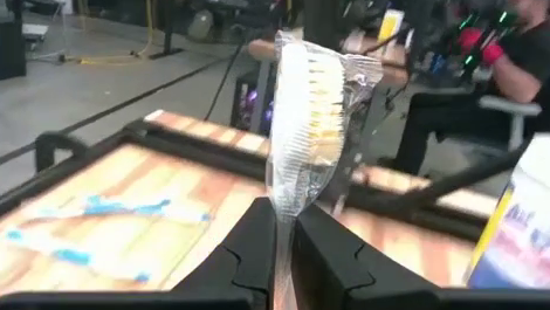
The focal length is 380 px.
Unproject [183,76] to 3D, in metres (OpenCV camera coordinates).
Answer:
(-0.996, -0.846, 4.021)

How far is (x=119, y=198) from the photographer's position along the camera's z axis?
55.3 centimetres

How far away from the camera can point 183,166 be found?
0.669 meters

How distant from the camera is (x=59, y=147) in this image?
2.010 feet

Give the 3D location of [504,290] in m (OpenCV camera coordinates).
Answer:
(0.022, 0.013, 0.038)

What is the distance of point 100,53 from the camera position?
421.1 cm

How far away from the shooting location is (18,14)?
130.83 inches

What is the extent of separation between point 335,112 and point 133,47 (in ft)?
16.587

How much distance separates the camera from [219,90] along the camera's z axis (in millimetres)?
3796

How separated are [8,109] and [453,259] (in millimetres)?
3098

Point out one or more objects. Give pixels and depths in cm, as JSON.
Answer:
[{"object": "wrapped toothbrush", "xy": [310, 126], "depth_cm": 10.1}]

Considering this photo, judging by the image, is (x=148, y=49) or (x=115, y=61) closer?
(x=115, y=61)

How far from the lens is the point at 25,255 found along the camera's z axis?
420 mm

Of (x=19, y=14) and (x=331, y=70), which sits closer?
(x=331, y=70)

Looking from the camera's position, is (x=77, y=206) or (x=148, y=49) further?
(x=148, y=49)

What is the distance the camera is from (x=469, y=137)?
81.88 inches

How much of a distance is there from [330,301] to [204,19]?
17.643 feet

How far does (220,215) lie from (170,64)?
4093 mm
